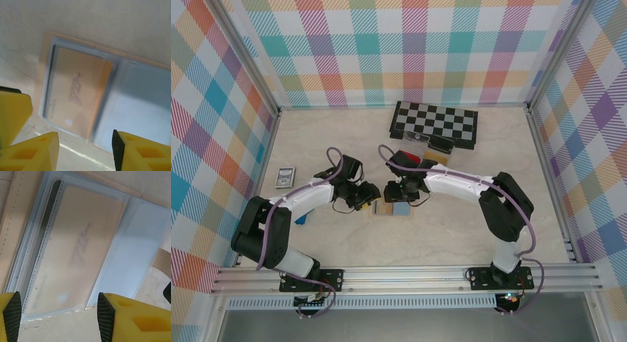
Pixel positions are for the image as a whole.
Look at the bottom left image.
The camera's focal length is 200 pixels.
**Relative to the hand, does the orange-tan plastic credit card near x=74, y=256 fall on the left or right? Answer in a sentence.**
Horizontally, the orange-tan plastic credit card near x=74, y=256 is offset from the gripper to the right.

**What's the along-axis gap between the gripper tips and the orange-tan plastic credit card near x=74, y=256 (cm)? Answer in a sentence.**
For the fingertips to be even with the orange-tan plastic credit card near x=74, y=256, the arm must advance 4.4 centimeters.

